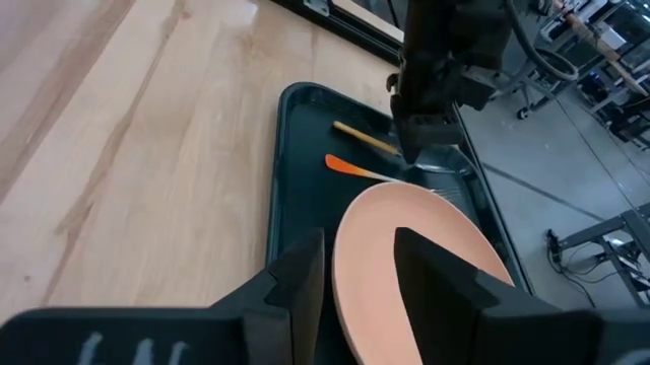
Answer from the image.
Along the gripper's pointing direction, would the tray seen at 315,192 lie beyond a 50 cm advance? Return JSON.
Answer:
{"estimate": false}
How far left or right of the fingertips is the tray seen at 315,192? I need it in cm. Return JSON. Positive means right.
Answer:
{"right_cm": -2.3}
